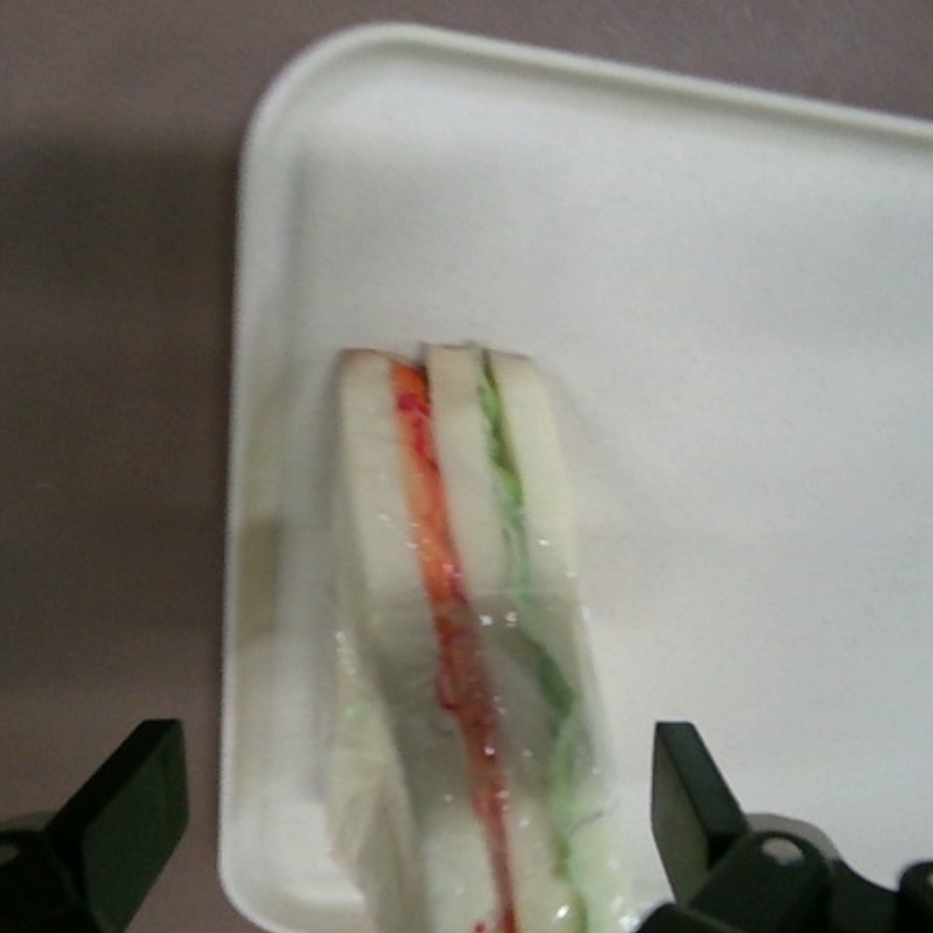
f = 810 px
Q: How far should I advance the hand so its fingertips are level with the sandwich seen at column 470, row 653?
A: 0.9 cm
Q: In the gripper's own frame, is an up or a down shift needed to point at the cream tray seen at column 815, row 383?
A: Up
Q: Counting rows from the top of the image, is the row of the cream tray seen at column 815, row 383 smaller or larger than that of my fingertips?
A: Smaller
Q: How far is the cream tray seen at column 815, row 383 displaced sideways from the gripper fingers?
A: Right by 10.2 cm
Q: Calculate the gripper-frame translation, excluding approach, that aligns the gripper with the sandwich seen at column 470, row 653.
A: Right by 0.9 cm and up by 1.4 cm
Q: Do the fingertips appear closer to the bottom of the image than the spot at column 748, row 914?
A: No
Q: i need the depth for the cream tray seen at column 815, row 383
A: 21.8 cm
